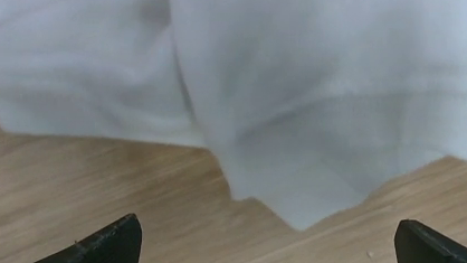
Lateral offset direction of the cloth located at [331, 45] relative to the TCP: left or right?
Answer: right
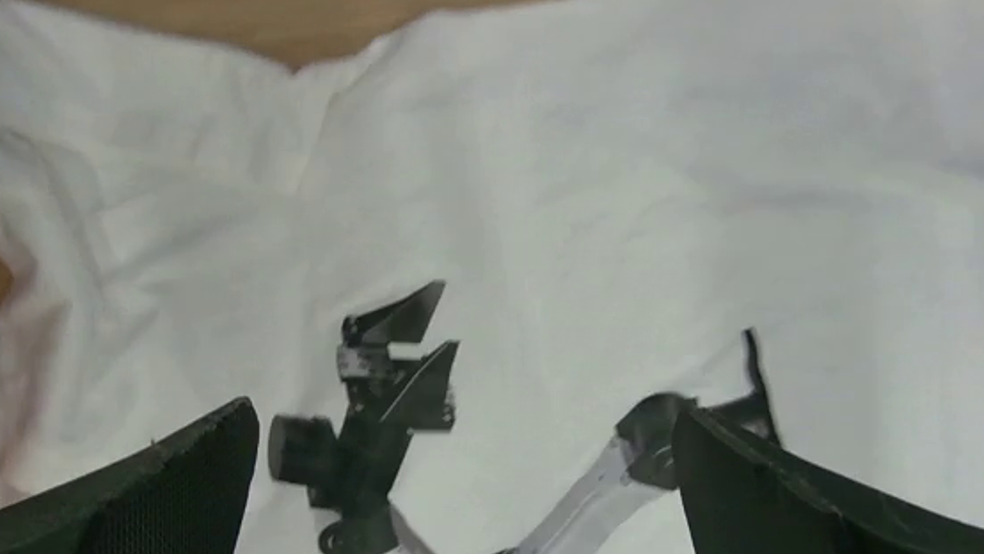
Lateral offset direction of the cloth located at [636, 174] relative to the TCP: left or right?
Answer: right
